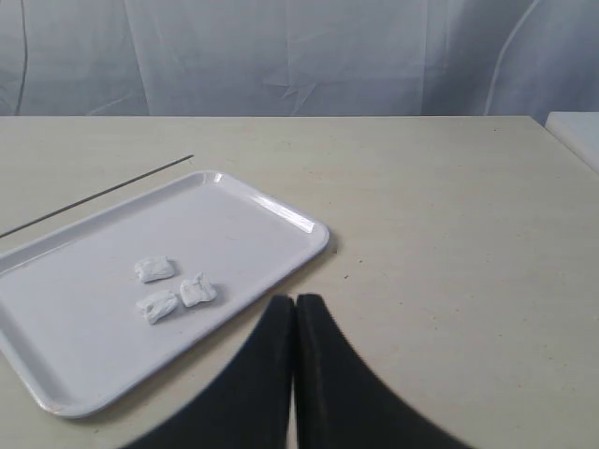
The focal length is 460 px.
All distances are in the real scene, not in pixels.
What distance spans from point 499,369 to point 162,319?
0.795ft

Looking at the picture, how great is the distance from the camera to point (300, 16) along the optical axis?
0.704 meters

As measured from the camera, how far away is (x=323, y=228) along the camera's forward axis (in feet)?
1.407

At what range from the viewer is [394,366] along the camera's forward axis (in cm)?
31.7

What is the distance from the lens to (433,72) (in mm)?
742

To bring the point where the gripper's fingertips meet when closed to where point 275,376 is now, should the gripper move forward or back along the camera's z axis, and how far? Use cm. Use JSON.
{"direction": "back", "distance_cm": 4.1}

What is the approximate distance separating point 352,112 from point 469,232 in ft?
1.299

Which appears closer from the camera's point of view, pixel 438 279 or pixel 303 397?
pixel 303 397

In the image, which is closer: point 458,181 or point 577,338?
point 577,338

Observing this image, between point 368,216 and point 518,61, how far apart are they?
45.1cm

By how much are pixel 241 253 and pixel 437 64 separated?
498 mm

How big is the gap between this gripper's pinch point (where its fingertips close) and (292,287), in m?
0.262

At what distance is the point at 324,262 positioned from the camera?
40.6 centimetres

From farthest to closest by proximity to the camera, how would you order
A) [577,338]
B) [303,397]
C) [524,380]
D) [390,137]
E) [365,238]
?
1. [390,137]
2. [365,238]
3. [577,338]
4. [524,380]
5. [303,397]

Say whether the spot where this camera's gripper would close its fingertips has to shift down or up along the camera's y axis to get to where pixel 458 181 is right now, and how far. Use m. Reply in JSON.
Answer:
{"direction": "up", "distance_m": 0.059}

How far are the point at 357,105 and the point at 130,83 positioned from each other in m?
0.384

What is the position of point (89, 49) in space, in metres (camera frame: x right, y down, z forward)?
(-0.338, -0.253, 0.755)

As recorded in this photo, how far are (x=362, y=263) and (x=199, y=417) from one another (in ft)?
1.140

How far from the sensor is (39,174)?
1.753 feet

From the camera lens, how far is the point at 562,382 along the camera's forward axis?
0.307m

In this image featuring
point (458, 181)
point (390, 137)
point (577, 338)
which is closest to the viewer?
point (577, 338)

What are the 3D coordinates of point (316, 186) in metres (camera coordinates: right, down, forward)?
(0.021, -0.020, 0.514)

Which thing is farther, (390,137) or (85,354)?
(390,137)

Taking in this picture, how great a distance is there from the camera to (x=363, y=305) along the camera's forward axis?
0.364 meters

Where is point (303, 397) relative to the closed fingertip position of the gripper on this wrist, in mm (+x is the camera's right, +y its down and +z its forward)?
(2, 4, -34)

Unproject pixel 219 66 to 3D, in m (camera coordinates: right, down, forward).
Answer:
(-0.128, -0.226, 0.757)

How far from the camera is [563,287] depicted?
38.0cm
